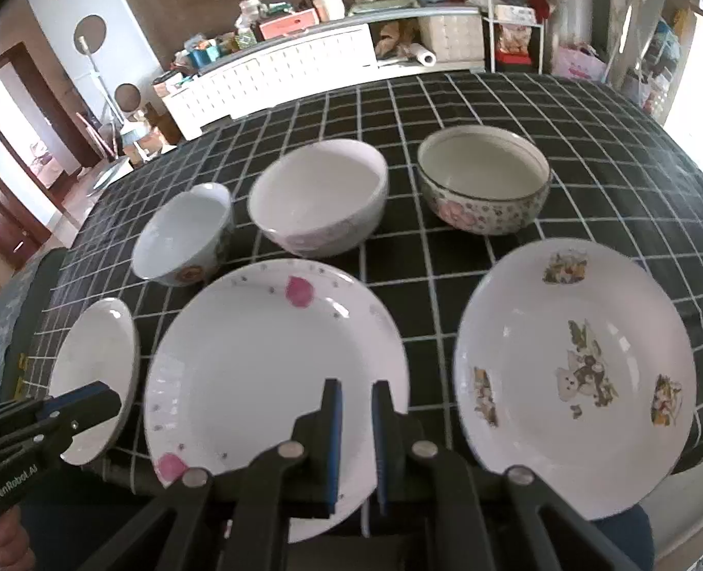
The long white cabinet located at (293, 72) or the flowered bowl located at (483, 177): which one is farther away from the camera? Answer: long white cabinet
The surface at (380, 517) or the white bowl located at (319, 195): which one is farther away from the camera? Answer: white bowl located at (319, 195)
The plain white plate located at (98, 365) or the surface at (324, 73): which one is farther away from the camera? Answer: surface at (324, 73)
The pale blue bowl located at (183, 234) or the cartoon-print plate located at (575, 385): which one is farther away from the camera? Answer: pale blue bowl
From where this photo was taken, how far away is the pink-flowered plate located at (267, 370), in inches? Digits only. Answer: 8.3
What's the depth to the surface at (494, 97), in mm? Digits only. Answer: 375
